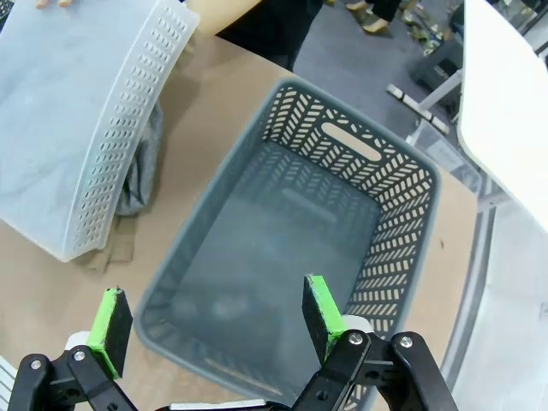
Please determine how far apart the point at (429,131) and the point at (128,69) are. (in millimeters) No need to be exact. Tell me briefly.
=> 1745 millimetres
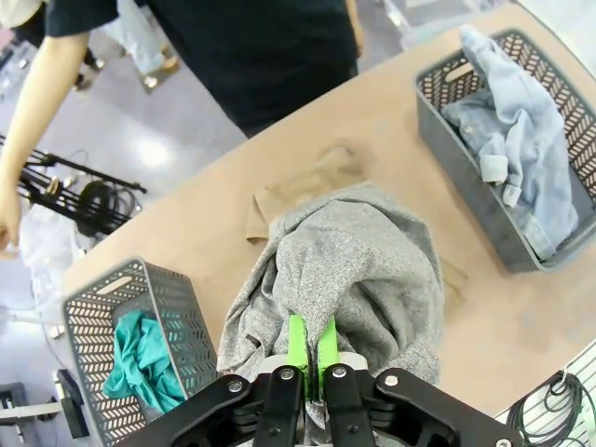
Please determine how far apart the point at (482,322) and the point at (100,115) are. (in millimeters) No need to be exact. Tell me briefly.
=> 2525 millimetres
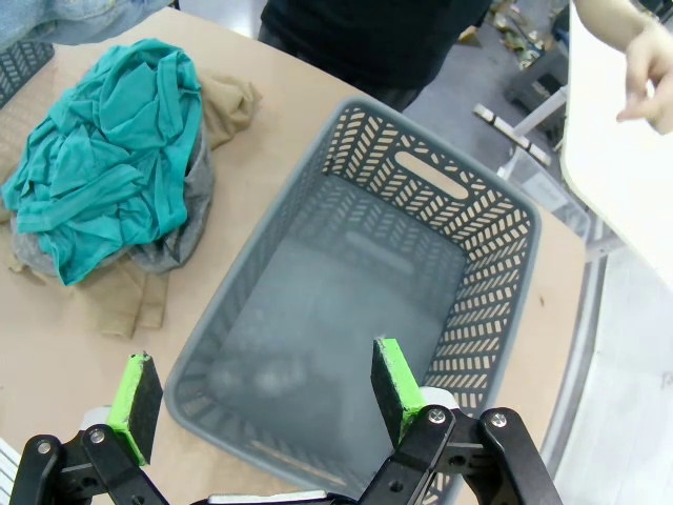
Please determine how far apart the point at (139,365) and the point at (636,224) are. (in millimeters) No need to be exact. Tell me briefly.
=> 835 millimetres
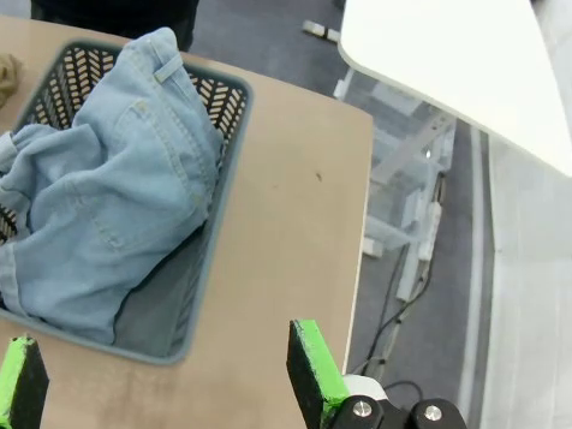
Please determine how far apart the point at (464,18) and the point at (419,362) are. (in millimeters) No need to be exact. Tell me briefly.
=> 1181 millimetres
